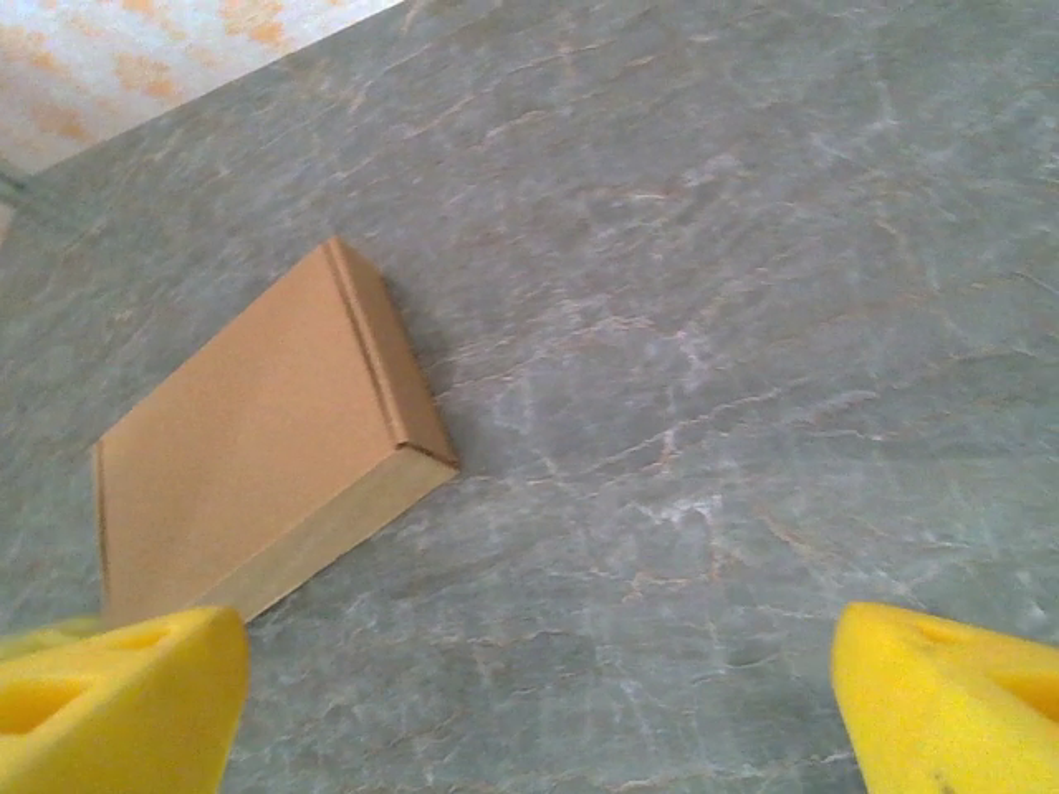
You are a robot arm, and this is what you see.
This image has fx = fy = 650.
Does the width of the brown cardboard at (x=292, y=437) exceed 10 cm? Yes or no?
yes

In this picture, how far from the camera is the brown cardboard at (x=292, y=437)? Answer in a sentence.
Seen from the camera, the brown cardboard at (x=292, y=437) lies at a depth of 30.8 cm.

